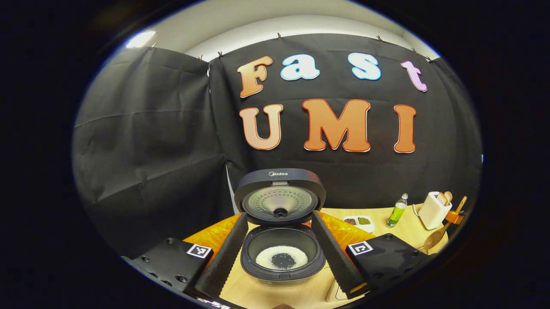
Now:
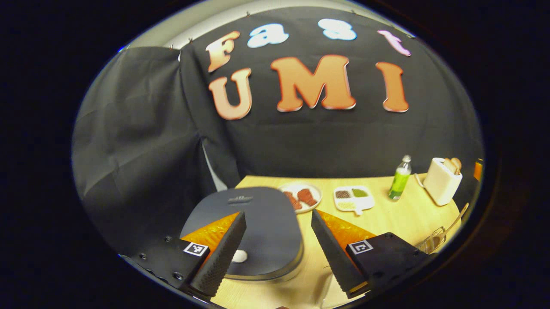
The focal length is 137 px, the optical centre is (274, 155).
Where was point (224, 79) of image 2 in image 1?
[256, 109]
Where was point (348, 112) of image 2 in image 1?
[363, 154]
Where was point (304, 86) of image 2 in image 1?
[330, 129]
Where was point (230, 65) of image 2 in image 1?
[262, 95]
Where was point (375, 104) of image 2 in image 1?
[387, 146]
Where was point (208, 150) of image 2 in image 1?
[230, 173]
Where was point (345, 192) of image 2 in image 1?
[352, 220]
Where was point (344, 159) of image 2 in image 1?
[355, 193]
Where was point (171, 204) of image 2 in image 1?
[190, 219]
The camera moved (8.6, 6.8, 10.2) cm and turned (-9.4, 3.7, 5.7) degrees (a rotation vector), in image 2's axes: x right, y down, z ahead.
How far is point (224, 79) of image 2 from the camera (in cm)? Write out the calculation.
In image 1: (256, 109)
Lens distortion: too large to triangulate
Depth by eye ≈ 66.6 cm
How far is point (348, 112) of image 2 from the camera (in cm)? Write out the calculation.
In image 1: (363, 154)
Lens distortion: too large to triangulate
Depth by eye ≈ 52.0 cm
